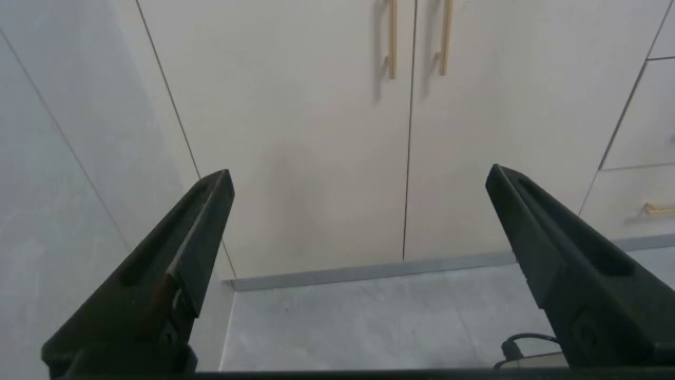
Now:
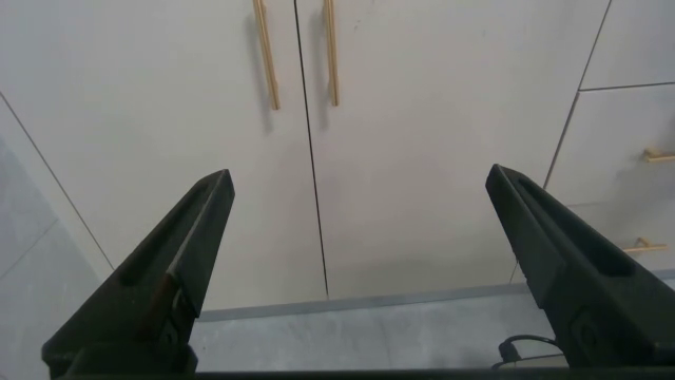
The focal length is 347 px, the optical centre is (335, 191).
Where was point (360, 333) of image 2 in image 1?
[428, 294]
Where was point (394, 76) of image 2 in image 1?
[492, 48]
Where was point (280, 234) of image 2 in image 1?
[371, 197]
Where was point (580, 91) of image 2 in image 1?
[648, 60]
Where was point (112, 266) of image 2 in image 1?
hidden
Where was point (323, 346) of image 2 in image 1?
[396, 306]
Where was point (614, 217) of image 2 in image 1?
[666, 179]
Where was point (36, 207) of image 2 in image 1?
[169, 170]
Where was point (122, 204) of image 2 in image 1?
[240, 168]
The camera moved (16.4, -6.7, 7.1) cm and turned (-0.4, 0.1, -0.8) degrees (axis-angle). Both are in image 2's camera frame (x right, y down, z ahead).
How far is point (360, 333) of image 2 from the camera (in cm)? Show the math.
In image 1: (428, 294)
Lens distortion: small
Corrected for the turn = (428, 294) rotated by (0.4, -0.1, 0.8) degrees = (426, 293)
Parallax in x = 426 - 360 = 66 px
Pixels from centre = 426 - 335 = 91 px
Depth = (focal length · move right - pixels from centre · move ahead) / parallax = (347 · 16.4 - 91 · 7.1) / 66 = (5690.8 - 646.1) / 66 = 5044.7 / 66 = 76.4 cm
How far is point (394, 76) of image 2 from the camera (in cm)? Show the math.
In image 1: (492, 48)
Lens distortion: small
Corrected for the turn = (492, 48) rotated by (0.4, -0.1, 0.8) degrees = (494, 47)
Parallax in x = 494 - 394 = 100 px
Pixels from centre = 494 - 335 = 159 px
Depth = (focal length · move right - pixels from centre · move ahead) / parallax = (347 · 16.4 - 159 · 7.1) / 100 = (5690.8 - 1128.9) / 100 = 4561.9 / 100 = 45.6 cm
